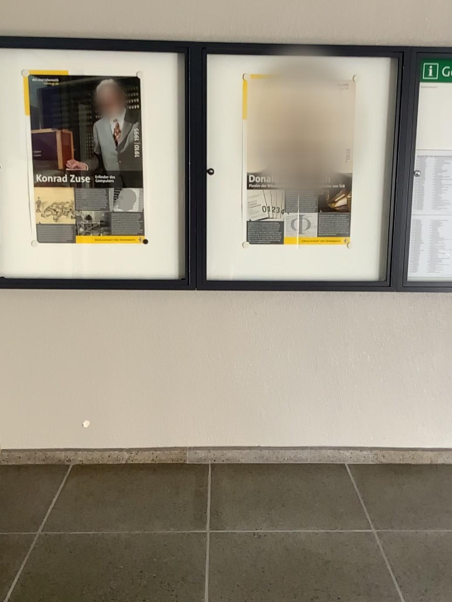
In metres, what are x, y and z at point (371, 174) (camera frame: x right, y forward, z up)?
(0.69, 3.24, 0.60)

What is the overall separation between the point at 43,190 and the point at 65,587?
172 cm

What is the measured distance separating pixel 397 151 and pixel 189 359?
140 centimetres

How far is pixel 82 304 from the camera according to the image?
11.0 feet

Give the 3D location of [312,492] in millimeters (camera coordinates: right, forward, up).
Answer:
(395, 3149, -870)

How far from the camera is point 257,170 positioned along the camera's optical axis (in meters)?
3.23

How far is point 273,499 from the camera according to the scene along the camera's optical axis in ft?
10.1

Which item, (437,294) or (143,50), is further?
(437,294)

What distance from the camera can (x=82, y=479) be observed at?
328 centimetres

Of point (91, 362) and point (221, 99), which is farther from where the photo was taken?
point (91, 362)

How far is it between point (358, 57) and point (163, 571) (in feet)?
7.63

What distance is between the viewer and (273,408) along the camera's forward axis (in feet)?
11.4

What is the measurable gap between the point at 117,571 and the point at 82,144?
6.01ft

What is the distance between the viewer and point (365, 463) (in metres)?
3.45

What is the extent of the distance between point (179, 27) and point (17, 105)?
2.67ft

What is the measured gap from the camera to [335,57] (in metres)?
3.13

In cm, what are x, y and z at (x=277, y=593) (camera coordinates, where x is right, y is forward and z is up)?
(18, 241, -101)

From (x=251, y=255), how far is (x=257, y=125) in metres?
0.61

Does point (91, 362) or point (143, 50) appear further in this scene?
point (91, 362)

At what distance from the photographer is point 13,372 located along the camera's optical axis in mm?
3402

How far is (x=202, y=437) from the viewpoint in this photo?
137 inches
